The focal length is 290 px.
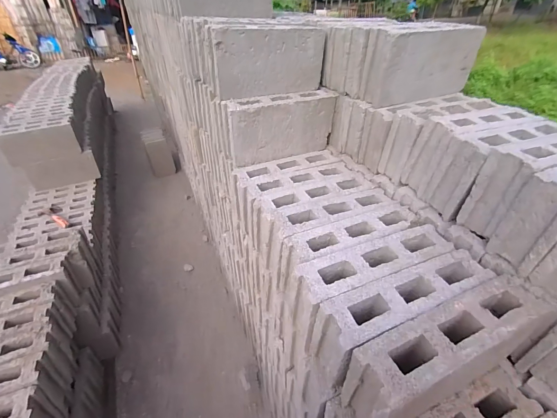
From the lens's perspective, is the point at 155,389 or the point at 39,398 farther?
the point at 155,389

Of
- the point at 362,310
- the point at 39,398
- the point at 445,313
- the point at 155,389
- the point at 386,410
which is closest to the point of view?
the point at 386,410

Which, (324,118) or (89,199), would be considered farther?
(89,199)

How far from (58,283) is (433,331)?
1.280m

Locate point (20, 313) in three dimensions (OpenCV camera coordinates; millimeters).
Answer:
(-898, 361, 1009)

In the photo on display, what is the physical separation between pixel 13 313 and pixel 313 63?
136.6cm

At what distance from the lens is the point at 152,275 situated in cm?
191.8

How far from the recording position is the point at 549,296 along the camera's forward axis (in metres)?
0.576

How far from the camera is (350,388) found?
1.794ft

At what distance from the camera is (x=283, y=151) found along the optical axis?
1.066 m

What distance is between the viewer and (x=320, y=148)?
44.86 inches

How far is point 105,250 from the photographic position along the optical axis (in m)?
1.806

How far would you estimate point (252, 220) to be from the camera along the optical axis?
0.909 m

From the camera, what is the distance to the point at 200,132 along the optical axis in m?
1.349

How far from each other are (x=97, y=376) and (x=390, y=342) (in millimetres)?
1424

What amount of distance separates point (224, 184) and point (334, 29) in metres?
0.703

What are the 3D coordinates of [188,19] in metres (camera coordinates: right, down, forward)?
(-0.318, -0.667, 1.024)

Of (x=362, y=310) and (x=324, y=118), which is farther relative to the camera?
(x=324, y=118)

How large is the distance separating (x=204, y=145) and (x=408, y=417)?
120.2 cm

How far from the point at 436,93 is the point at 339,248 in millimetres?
669

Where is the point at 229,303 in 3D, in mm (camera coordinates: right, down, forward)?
(-298, 577, 1782)

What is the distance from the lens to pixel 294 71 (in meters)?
1.024

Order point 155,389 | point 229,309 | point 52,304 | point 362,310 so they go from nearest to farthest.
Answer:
1. point 362,310
2. point 52,304
3. point 155,389
4. point 229,309
